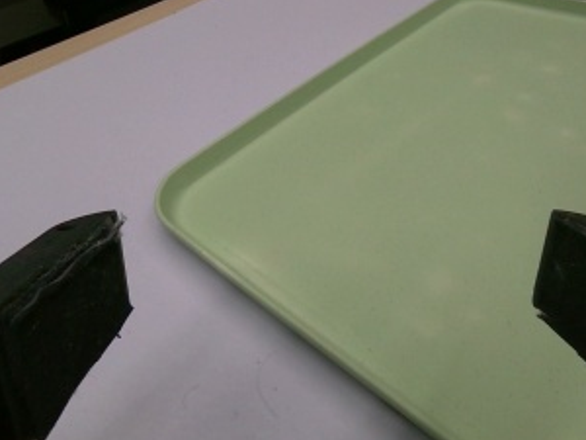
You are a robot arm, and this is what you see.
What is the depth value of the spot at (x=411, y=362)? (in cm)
Estimated at 16.6cm.

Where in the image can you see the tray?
(x=432, y=157)

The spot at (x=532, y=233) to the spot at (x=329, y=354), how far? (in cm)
Straight line: 11.9cm.

